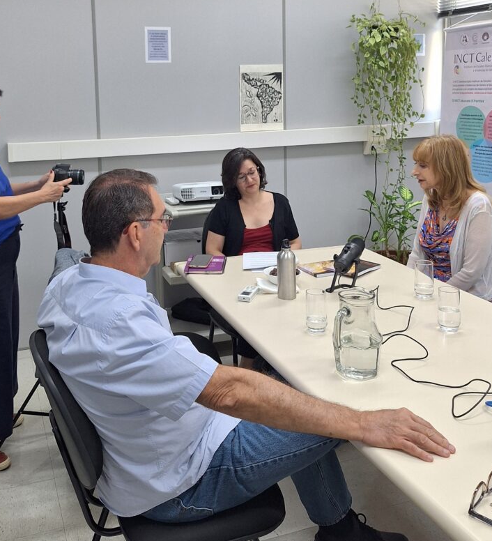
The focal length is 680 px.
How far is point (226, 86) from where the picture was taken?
4.48 meters

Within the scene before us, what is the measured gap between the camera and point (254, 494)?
176 cm

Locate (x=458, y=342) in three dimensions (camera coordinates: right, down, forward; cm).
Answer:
(66, 22, 212)

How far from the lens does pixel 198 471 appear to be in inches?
67.5

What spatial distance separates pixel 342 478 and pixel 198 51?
10.1 ft

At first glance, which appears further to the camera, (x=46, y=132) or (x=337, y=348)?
(x=46, y=132)

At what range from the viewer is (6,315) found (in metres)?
2.94

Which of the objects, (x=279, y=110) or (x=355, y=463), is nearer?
(x=355, y=463)

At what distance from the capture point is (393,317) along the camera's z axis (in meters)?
2.37

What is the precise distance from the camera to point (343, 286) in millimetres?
2740

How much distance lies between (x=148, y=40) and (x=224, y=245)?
1521 millimetres

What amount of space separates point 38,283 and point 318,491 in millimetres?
2659

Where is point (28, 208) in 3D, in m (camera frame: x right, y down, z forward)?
(-0.91, -0.26, 2.83)

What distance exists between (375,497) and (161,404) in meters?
1.43

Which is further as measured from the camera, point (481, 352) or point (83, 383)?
point (481, 352)

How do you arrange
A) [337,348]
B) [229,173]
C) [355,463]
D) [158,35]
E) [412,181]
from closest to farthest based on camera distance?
[337,348] < [355,463] < [229,173] < [158,35] < [412,181]

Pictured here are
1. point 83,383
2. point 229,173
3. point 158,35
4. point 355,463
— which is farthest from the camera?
point 158,35

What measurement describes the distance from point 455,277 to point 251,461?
1.54m

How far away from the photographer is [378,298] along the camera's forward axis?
2606 mm

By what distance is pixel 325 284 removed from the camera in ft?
9.36

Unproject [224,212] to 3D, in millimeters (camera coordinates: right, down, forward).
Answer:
(-117, -305, 3604)

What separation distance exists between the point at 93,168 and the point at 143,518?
2926 mm

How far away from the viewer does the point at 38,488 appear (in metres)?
2.81
